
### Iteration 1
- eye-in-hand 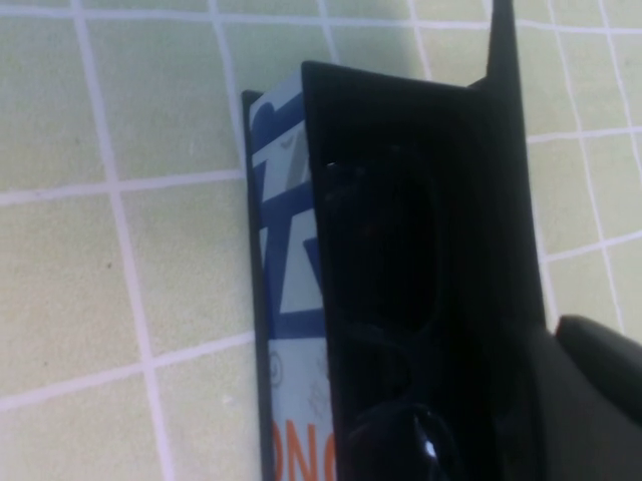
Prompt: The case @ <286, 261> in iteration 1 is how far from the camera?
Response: 16.7 cm.


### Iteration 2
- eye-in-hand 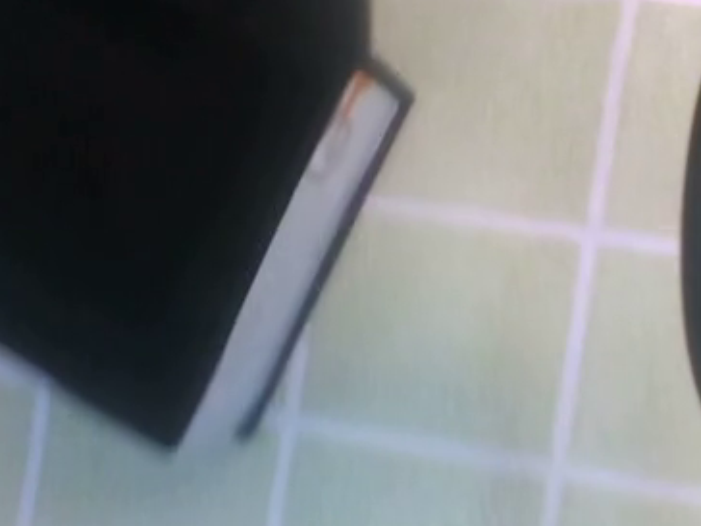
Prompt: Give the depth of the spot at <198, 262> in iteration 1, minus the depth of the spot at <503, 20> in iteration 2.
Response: -2.7 cm.

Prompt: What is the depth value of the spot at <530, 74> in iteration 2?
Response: 20.5 cm.

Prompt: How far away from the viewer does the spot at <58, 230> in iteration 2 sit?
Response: 18.5 cm.

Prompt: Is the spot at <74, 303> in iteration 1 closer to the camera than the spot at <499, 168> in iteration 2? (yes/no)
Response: Yes.

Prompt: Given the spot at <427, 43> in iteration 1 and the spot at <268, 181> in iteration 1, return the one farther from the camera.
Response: The spot at <427, 43> in iteration 1.

